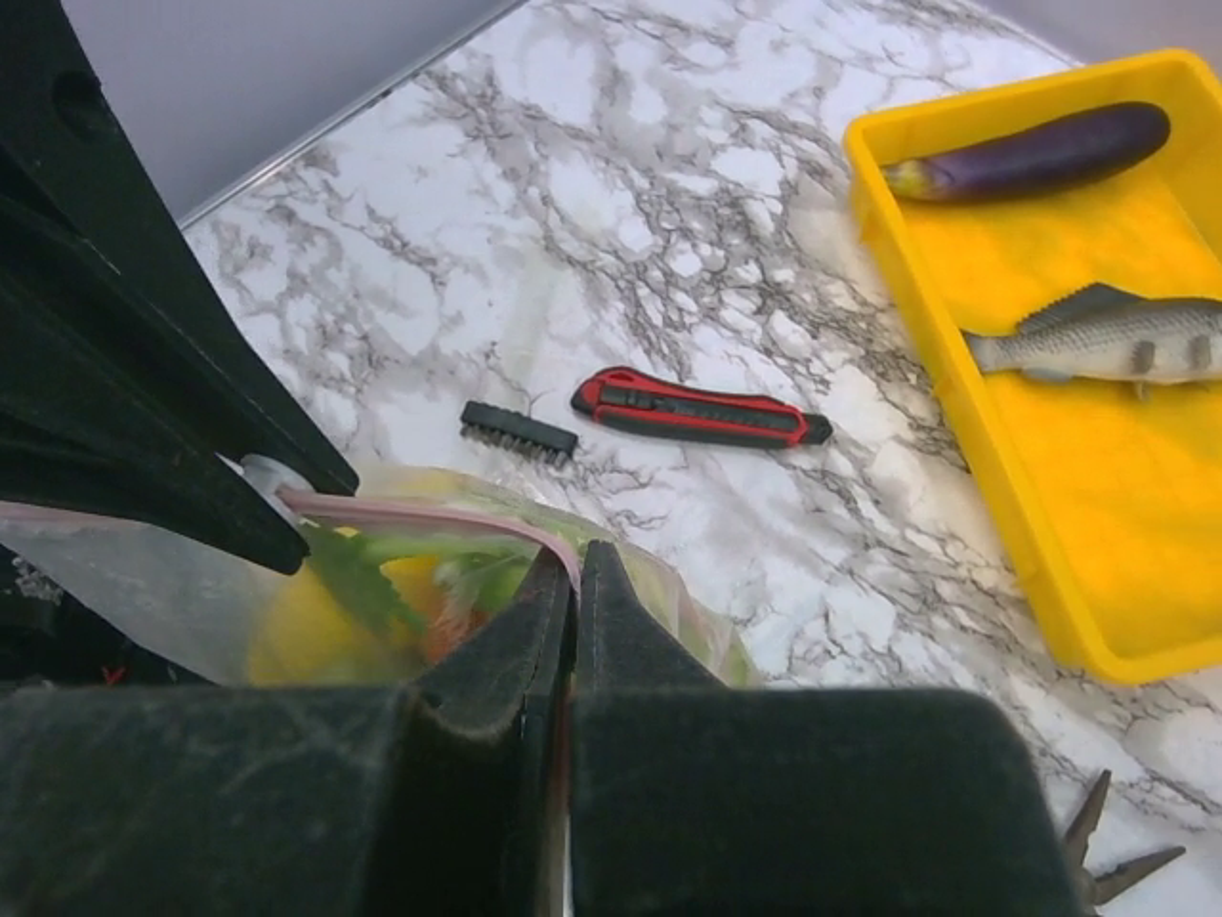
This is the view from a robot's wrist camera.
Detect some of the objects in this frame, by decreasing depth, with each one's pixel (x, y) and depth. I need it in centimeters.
- purple eggplant: [1096, 144], 49.4 cm
- red black utility knife: [619, 398], 47.0 cm
- gray toy fish: [1100, 331], 45.2 cm
- yellow plastic tray: [1104, 503], 44.3 cm
- metal pliers: [1095, 891], 36.4 cm
- metal pliers: [128, 388], 11.2 cm

